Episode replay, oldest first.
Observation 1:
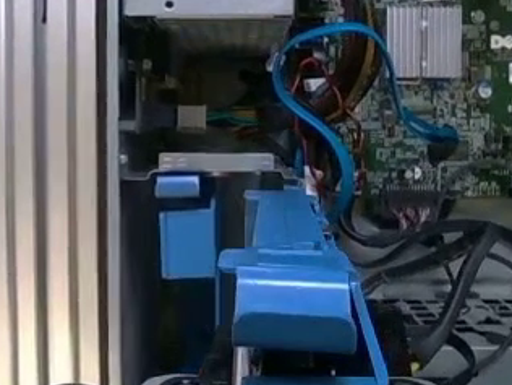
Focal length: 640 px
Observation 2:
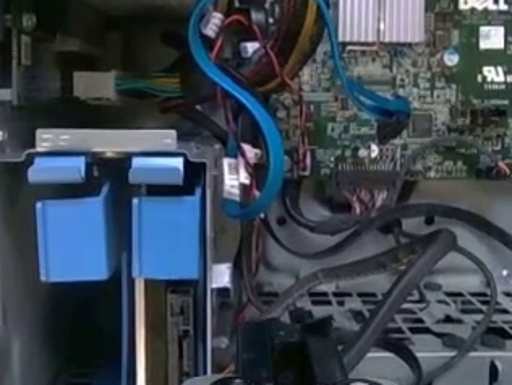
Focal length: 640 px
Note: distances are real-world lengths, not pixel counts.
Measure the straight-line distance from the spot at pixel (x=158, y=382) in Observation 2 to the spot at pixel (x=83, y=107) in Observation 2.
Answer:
107 mm.
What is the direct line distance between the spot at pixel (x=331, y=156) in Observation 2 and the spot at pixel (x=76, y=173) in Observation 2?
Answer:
172 mm.
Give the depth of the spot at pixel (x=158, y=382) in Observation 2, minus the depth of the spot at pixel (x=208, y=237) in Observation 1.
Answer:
-33 mm.
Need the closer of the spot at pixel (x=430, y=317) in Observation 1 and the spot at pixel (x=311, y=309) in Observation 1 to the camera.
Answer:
The spot at pixel (x=311, y=309) in Observation 1.
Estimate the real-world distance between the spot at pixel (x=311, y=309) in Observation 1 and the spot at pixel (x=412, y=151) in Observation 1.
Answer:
286 mm.
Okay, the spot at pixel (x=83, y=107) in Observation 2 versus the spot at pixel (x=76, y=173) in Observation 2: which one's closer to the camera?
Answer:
The spot at pixel (x=76, y=173) in Observation 2.
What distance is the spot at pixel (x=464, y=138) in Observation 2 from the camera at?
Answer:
339 mm.
